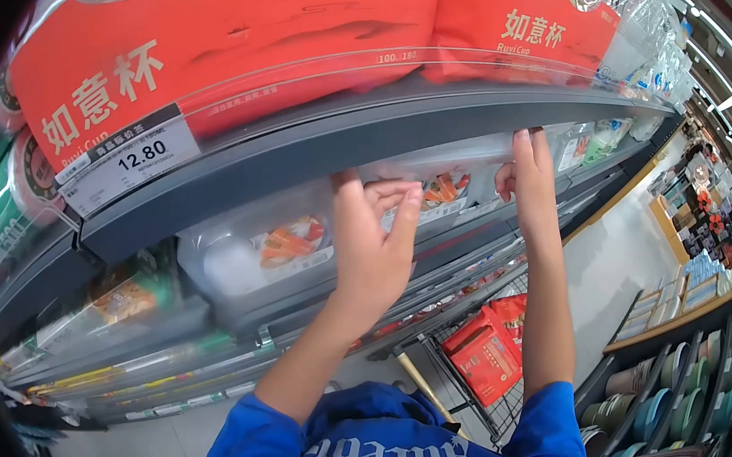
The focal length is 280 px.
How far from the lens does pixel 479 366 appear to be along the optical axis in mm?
917

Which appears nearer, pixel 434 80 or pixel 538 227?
pixel 434 80

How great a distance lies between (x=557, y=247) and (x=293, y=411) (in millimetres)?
388

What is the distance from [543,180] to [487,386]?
0.97 m

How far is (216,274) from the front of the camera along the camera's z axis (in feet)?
0.98

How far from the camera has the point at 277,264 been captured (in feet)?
1.08

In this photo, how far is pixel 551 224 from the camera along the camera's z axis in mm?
258

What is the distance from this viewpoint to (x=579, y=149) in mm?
500

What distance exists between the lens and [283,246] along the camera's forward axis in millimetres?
316

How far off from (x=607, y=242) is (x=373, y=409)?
3.06 metres

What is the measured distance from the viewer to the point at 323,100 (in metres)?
0.16

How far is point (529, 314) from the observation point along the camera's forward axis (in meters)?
0.32

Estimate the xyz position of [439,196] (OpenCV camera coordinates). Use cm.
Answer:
(10.3, -4.6, 37.9)

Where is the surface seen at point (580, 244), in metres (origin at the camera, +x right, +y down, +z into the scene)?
(1.992, 0.136, 1.985)

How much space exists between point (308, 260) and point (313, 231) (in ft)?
0.17

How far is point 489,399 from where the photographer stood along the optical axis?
87.8 cm

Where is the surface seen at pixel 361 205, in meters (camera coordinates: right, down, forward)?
(-0.003, -0.018, 0.221)

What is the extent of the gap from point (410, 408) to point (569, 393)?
35.5 centimetres

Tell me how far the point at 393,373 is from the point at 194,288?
1.43 m
